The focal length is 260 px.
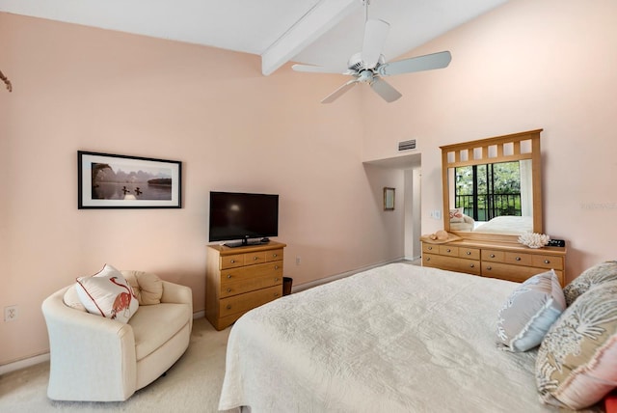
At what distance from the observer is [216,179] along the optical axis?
10.1 ft

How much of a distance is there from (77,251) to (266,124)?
2435 millimetres

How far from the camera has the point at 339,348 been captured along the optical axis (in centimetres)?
112

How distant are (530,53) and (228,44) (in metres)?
3.41

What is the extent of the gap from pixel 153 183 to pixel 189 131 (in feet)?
2.27

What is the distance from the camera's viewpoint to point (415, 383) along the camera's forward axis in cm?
90

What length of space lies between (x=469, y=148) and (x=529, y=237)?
4.01 ft

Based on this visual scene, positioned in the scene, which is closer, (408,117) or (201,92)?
(201,92)

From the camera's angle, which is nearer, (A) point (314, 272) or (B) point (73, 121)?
(B) point (73, 121)

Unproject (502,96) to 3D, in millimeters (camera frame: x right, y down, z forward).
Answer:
(2300, -1307, 3033)

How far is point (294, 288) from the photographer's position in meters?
3.86

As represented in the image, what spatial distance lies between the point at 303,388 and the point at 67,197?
2.55m

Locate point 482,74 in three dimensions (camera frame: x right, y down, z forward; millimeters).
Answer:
(2164, -1637, 3186)

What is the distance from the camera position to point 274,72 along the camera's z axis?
3.55 meters

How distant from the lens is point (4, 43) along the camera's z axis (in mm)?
2025

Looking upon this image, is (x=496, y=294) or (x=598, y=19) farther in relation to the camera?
(x=598, y=19)

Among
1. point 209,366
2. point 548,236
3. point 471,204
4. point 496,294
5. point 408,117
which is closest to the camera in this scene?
point 496,294

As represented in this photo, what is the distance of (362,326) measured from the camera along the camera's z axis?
4.38ft

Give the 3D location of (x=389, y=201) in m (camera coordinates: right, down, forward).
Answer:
(1.68, -0.11, 5.29)

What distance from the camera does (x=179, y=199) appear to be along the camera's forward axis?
9.21ft

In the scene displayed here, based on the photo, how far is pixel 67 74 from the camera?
224cm

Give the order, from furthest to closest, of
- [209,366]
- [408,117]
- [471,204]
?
[408,117] > [471,204] > [209,366]

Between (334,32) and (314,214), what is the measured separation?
243cm
